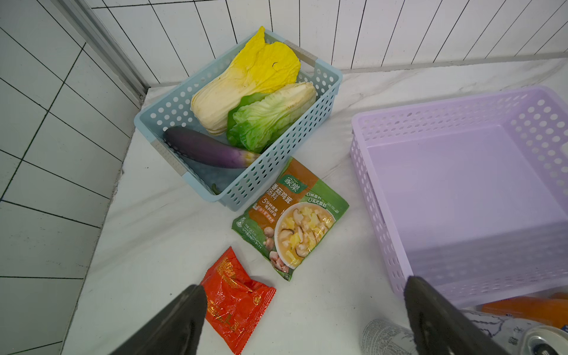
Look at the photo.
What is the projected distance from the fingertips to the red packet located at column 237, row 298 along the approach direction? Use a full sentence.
Projected onto the approach axis, the distance from the fingertips to the red packet located at column 237, row 298 comes to 10.9 centimeters.
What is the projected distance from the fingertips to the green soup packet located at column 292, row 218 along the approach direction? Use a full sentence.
Projected onto the approach axis, the distance from the fingertips to the green soup packet located at column 292, row 218 comes to 19.3 centimeters.
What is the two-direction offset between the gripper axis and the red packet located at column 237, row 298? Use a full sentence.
The gripper is lined up with the red packet located at column 237, row 298 once it moves 7.6 centimeters left and 16.8 centimeters down.
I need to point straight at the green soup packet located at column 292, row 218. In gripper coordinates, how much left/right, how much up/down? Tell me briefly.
The gripper should go 0.3 centimeters left and 10.8 centimeters down.
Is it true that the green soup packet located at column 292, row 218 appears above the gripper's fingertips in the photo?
Yes.
